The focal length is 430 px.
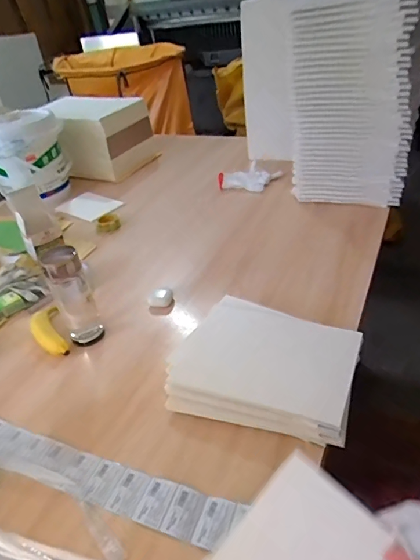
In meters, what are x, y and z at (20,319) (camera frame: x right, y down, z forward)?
(-0.400, 0.084, 0.905)

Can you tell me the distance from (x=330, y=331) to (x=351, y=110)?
23.08 inches

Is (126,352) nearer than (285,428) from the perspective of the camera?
No

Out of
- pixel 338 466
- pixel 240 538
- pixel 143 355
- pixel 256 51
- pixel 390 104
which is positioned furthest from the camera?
pixel 256 51

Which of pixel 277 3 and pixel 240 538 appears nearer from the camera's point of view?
pixel 240 538

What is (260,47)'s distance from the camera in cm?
121.5

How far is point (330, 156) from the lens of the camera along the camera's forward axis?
110.9 centimetres

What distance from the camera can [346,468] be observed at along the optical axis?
3.475ft

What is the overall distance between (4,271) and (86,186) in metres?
0.623

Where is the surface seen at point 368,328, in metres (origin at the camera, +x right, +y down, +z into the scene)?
(0.723, 0.224, 1.967)

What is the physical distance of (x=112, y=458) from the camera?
0.617 metres

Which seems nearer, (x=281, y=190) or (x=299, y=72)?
(x=299, y=72)

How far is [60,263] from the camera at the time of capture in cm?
72.7

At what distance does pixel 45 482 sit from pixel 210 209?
734 mm

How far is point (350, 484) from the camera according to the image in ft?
3.475

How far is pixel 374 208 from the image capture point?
3.676ft

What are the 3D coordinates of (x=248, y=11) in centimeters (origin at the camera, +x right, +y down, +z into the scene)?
(10.8, -75.5, 120.6)

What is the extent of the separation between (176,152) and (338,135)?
0.706 meters

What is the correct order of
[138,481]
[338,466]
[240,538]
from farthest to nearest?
[338,466], [138,481], [240,538]

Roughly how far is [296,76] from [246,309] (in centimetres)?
61.1

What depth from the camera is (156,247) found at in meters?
1.048

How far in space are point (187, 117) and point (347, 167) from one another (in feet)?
6.114

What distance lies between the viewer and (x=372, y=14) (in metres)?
0.857
